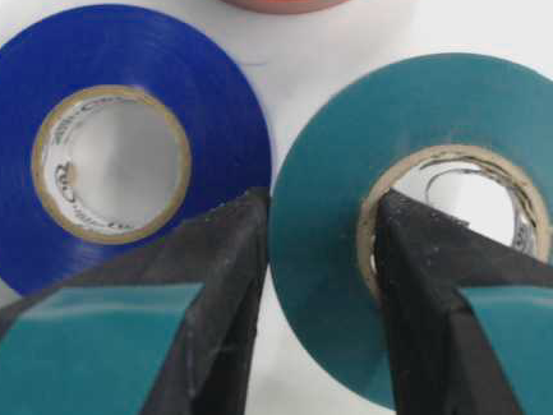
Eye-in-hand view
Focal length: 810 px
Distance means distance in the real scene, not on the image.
### how far apart pixel <4, 339> and pixel <437, 263>
5 cm

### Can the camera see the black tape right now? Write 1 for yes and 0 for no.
0

### how much behind pixel <378, 91> is pixel <256, 31>
5 cm

### Is the blue tape near <110, 142> at less than 31 cm from the camera? Write 1 for yes and 0 for no.
1

